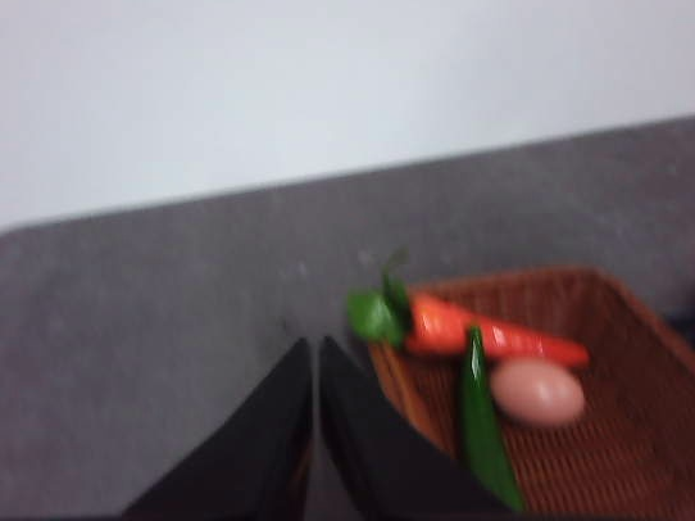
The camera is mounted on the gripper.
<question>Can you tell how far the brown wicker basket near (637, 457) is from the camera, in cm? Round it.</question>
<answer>37 centimeters or so.</answer>
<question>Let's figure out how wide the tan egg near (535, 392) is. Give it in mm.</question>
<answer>56 millimeters or so.</answer>
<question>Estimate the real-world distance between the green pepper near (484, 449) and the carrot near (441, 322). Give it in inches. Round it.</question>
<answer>That's roughly 3 inches.</answer>
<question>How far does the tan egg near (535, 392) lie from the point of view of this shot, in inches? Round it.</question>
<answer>15 inches from the camera.</answer>
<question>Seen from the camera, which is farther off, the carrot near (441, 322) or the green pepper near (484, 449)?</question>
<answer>the carrot</answer>
